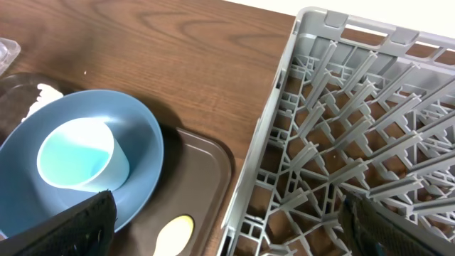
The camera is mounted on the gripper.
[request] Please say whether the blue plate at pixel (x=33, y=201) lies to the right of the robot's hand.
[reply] No
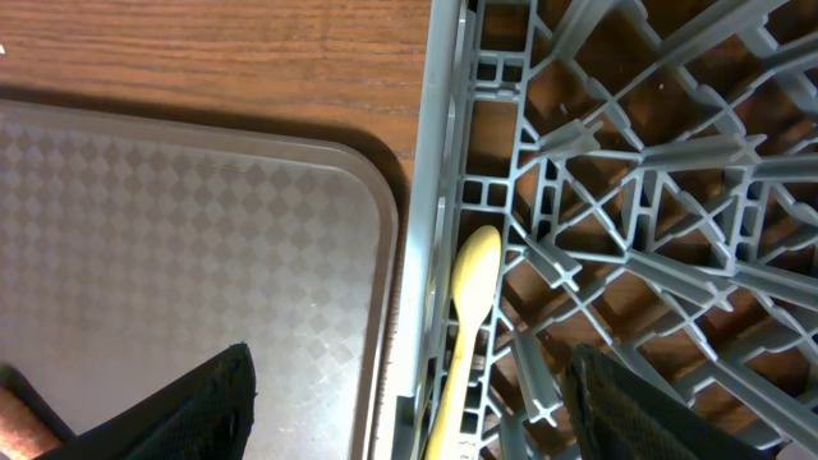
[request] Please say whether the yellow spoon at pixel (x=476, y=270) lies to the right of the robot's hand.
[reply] Yes
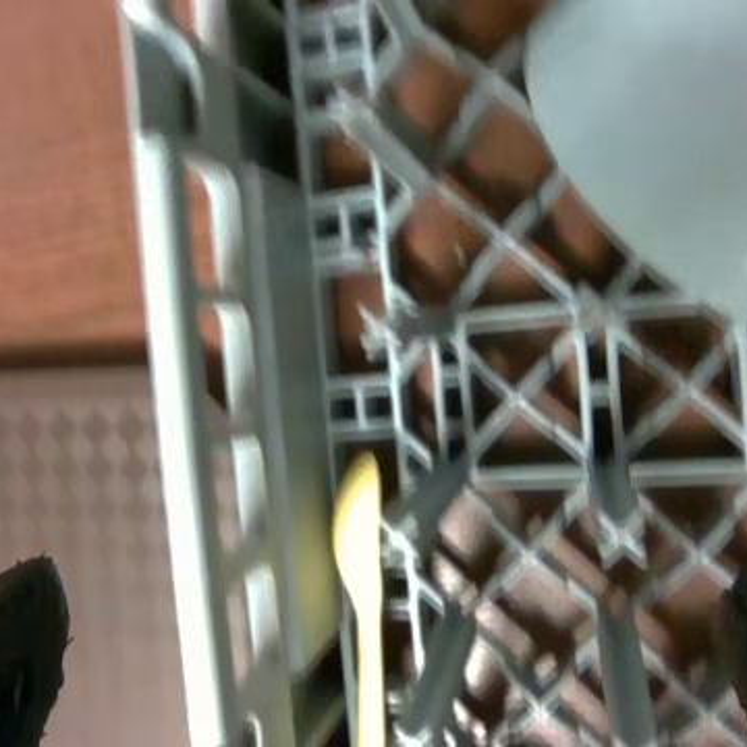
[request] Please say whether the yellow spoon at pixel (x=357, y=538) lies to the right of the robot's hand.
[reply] No
